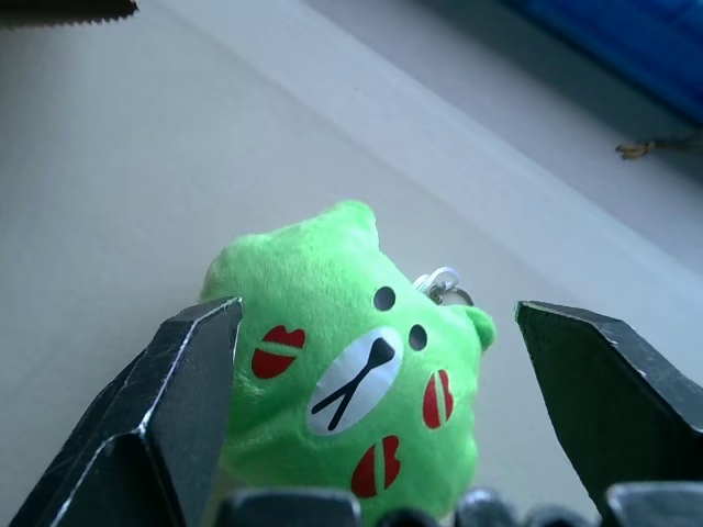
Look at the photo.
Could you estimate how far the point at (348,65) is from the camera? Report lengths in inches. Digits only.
8.9
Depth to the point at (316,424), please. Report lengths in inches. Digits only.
4.3
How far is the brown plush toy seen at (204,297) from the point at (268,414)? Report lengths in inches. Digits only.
Not in this picture.
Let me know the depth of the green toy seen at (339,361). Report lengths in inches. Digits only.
4.5
